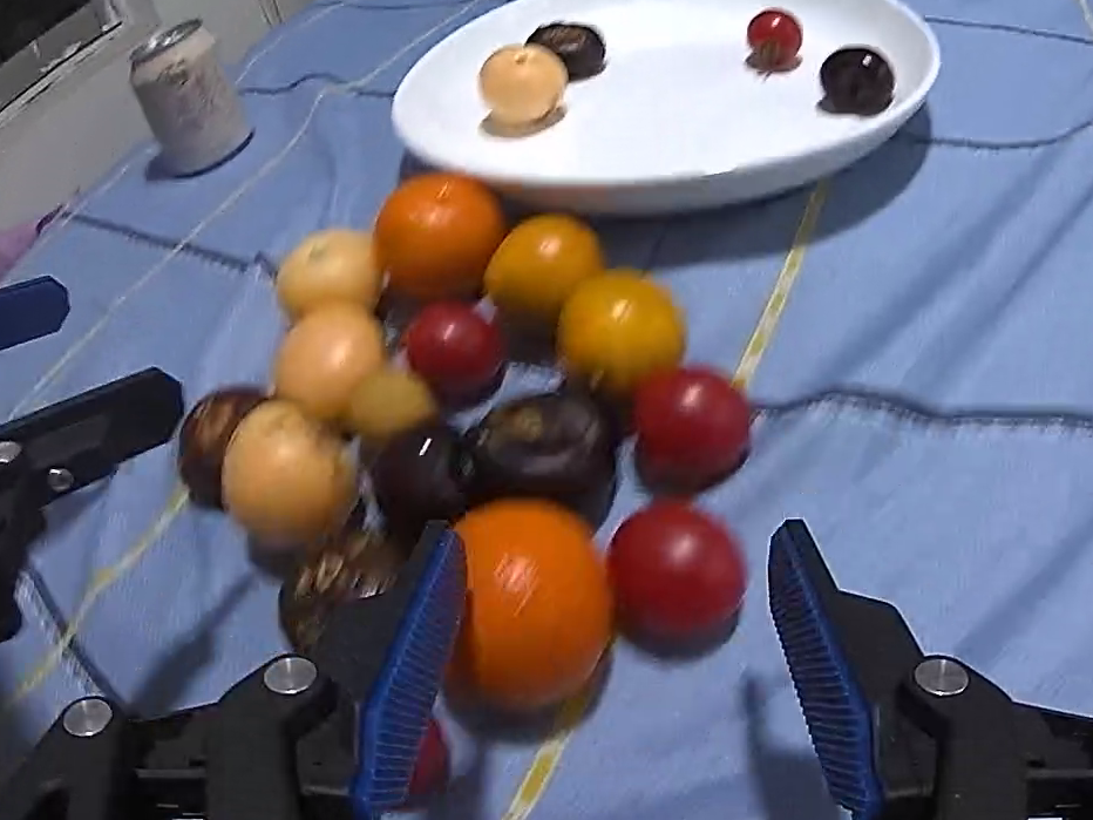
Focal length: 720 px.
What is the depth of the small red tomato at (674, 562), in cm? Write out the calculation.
Real size ~ 3.1 cm
Edge pixels: (660, 501), (692, 637)
Apparent size = sqrt((692 - 660)**2 + (637 - 501)**2) = 140 px
Depth = focal length * real size / apparent size = 720 * 3.1 / 140 = 15.9 cm
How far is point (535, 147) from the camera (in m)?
0.315
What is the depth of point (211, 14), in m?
1.259
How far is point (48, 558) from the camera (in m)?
0.195
